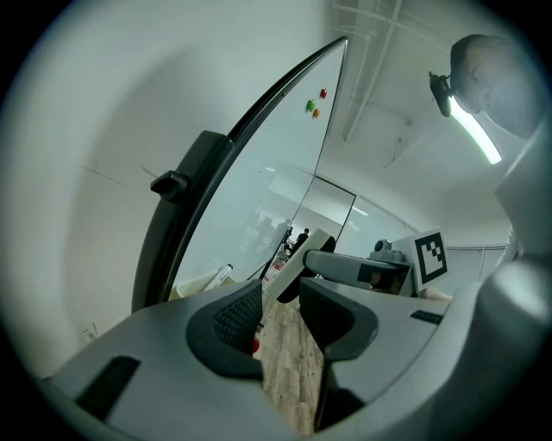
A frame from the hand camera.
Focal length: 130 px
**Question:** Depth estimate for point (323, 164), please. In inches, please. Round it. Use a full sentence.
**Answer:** The estimated depth of point (323, 164) from the camera is 100 inches.

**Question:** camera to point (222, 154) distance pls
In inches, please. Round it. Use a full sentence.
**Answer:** The scene depth at point (222, 154) is 4 inches.

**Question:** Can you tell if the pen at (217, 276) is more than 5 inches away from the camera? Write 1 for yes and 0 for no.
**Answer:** 1

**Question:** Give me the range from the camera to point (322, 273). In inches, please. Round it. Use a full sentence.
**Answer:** From the lens, point (322, 273) is about 5 inches away.

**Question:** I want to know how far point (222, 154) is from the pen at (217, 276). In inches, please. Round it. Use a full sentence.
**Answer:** A straight line from point (222, 154) to the pen at (217, 276) would be 8 inches long.

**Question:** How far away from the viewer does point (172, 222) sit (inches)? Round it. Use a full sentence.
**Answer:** The scene depth at point (172, 222) is 4 inches.

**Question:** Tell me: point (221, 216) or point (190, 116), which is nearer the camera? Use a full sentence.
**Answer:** In the depth comparison of point (221, 216) and point (190, 116), the closer one is point (190, 116).

